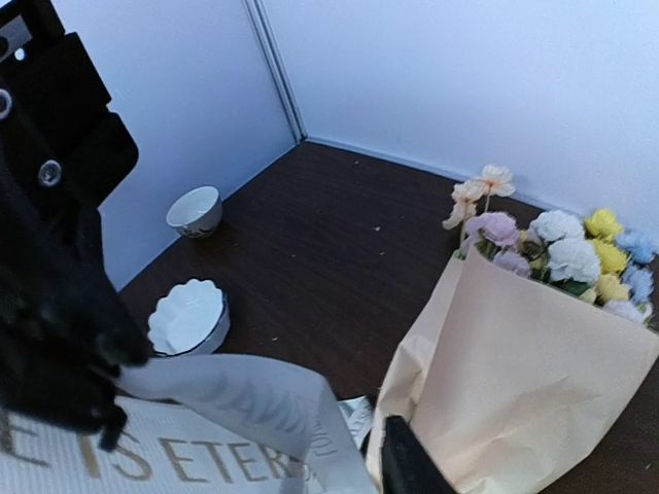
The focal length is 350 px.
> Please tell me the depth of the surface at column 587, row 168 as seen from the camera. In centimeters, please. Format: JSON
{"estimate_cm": 42.7}
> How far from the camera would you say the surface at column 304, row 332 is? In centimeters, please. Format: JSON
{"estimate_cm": 45.8}
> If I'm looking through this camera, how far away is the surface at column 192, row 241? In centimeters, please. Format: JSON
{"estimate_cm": 67.2}
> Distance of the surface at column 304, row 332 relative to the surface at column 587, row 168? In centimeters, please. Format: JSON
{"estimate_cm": 48.8}
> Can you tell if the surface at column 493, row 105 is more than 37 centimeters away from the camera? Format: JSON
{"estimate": true}
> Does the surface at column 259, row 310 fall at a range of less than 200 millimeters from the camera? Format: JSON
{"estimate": false}
